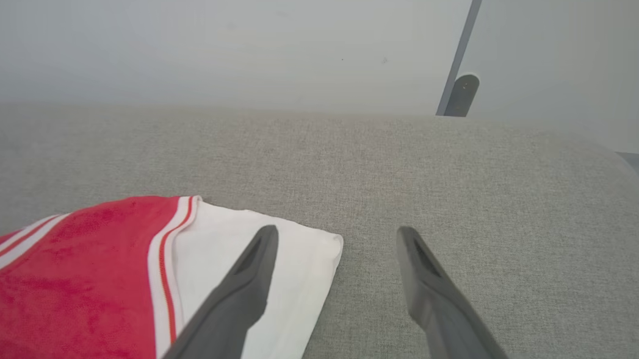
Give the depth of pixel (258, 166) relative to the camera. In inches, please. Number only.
10.7
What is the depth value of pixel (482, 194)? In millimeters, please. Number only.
244
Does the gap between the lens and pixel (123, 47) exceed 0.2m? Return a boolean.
true
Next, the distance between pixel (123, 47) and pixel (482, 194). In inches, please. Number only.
20.8
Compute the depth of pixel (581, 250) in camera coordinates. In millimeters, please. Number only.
211
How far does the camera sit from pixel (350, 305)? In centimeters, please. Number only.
19.0
